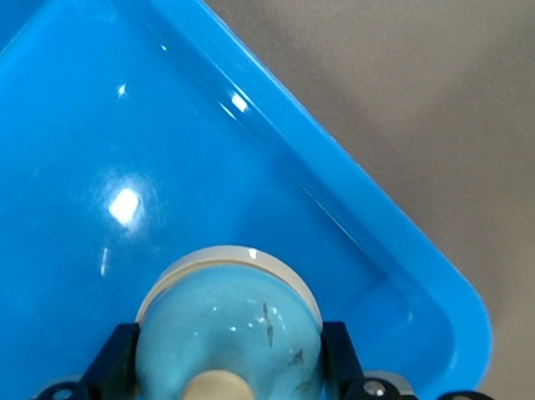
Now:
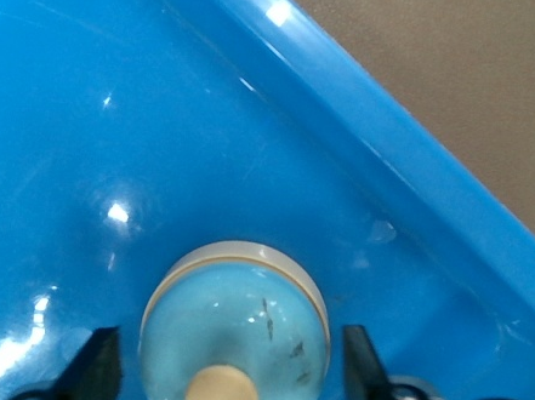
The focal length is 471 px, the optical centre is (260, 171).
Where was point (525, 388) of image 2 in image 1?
[426, 352]
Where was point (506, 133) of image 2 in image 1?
[425, 158]
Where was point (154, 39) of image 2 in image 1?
[157, 73]
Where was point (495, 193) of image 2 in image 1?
[415, 203]
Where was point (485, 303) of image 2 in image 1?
[401, 287]
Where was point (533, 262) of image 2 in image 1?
[426, 257]
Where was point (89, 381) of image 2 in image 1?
on the gripper
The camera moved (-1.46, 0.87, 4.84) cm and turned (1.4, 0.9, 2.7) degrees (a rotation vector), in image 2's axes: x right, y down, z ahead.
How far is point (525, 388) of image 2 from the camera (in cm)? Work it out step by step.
Match in image 1: (426, 352)
Lens distortion: small
Without the rotation = (426, 352) rotated by (-1.4, -0.9, -2.7) degrees = (428, 356)
Parallax in x = 428 − 525 = -97 px
Pixels from centre = 428 − 260 = 168 px
Depth = (focal length × move right − pixels from centre × move ahead) ÷ parallax = (471 × (-1.46) − 168 × 4.84) ÷ (-97) = (-687.66 − 813.12) ÷ (-97) = -1500.78 ÷ (-97) = 15.5 cm
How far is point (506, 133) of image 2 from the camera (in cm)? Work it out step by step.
Match in image 1: (425, 158)
Lens distortion: small
Without the rotation = (425, 158) rotated by (-1.4, -0.9, -2.7) degrees = (416, 162)
Parallax in x = 416 − 506 = -90 px
Pixels from centre = 416 − 260 = 156 px
Depth = (focal length × move right − pixels from centre × move ahead) ÷ parallax = (471 × (-1.46) − 156 × 4.84) ÷ (-90) = (-687.66 − 755.04) ÷ (-90) = -1442.7 ÷ (-90) = 16.0 cm
